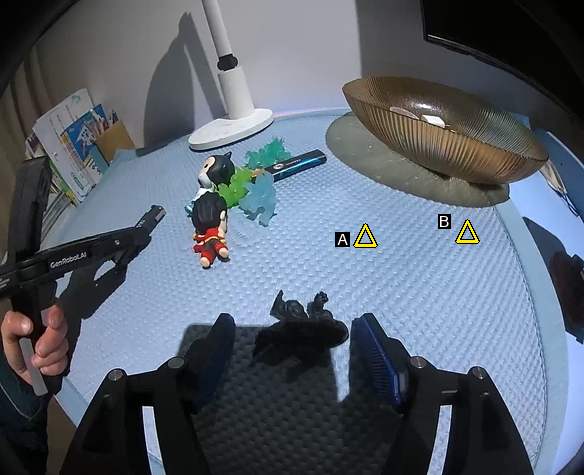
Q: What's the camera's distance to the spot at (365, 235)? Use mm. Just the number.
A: 163
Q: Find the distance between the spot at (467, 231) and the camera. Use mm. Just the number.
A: 148
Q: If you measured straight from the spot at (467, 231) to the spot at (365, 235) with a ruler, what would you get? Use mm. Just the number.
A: 93
